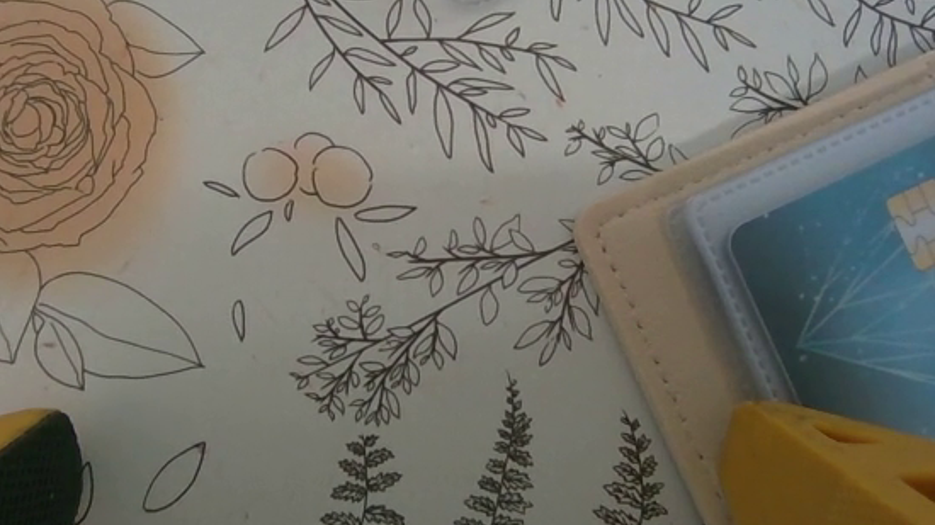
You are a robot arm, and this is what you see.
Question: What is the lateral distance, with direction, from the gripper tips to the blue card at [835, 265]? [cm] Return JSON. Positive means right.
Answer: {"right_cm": 6.3}

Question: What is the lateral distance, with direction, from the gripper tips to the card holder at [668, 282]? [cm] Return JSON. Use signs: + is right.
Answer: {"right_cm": 4.1}

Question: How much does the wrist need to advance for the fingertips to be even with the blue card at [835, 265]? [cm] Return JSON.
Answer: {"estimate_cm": 1.3}

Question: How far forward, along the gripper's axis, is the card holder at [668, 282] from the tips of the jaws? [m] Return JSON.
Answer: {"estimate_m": 0.015}

